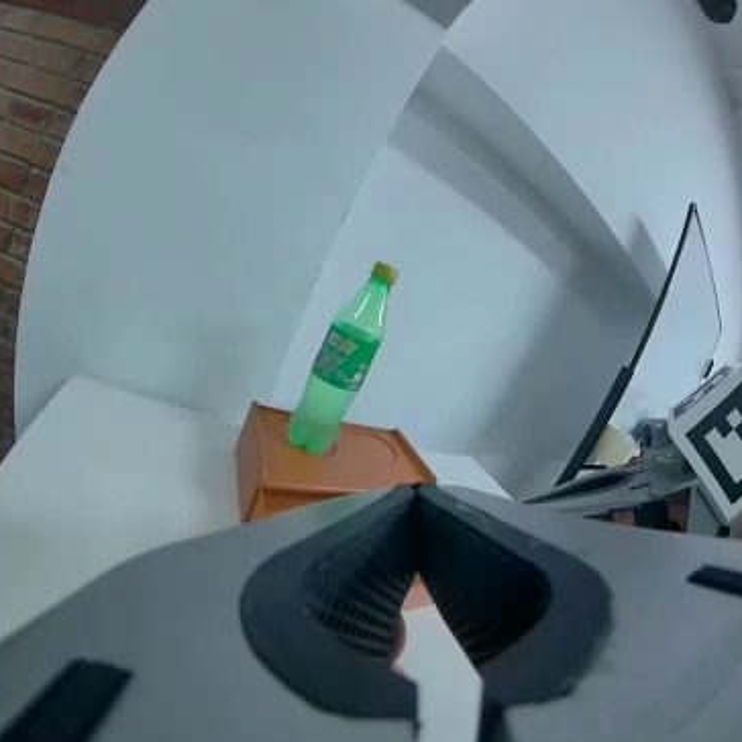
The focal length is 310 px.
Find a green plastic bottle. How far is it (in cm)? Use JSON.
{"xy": [355, 333], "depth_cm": 32.3}
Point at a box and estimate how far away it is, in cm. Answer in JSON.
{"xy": [278, 478], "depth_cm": 28.2}
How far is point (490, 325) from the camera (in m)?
0.858
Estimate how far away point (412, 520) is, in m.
0.094
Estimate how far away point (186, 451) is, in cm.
32.4
